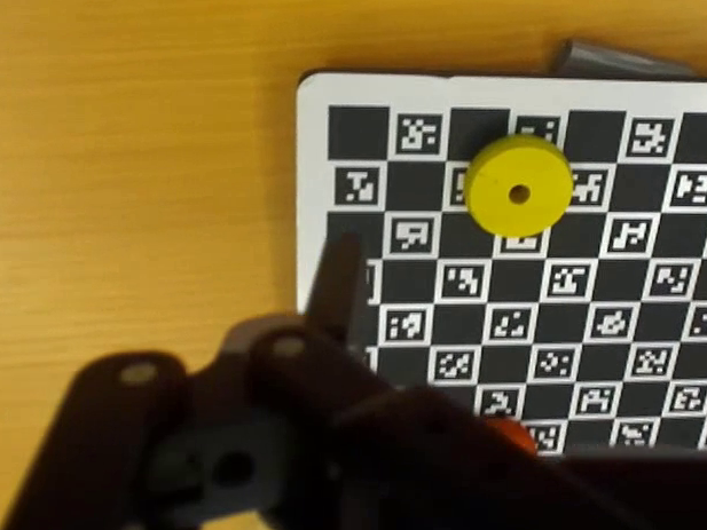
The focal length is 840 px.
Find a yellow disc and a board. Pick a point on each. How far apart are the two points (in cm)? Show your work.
Yellow disc: pixel (517, 180), depth ≈ 28.1 cm
Board: pixel (588, 329), depth ≈ 32.6 cm
Gap across the image ≈ 6.8 cm
Depth gap = 32.6 - 28.1 = 4.5 cm
Total distance = √(gap across the image² + depth gap²) = √(6.8² + 4.5²) = 8.2 cm
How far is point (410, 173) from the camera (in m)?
0.286
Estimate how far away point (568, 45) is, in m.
0.286
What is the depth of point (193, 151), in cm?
29.3
